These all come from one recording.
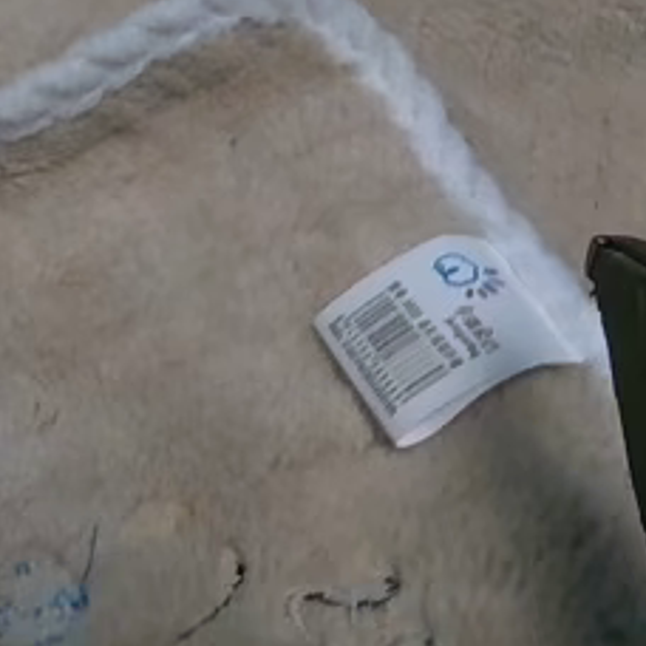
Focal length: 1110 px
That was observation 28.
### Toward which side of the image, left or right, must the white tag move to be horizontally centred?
left

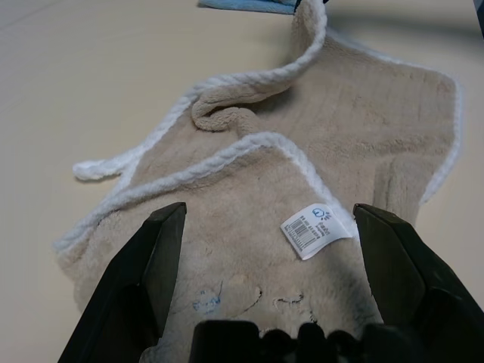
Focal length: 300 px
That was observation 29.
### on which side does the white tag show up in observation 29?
right

